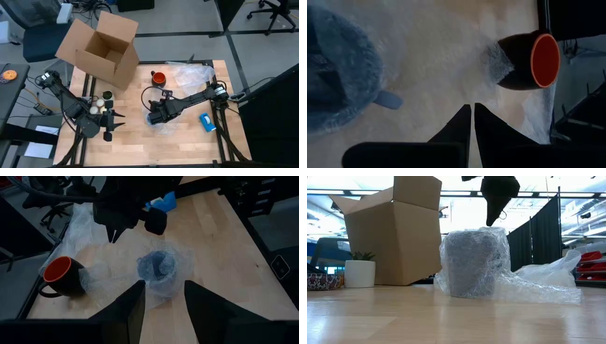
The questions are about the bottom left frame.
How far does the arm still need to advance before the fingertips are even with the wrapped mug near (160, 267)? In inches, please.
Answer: ~9.4 in
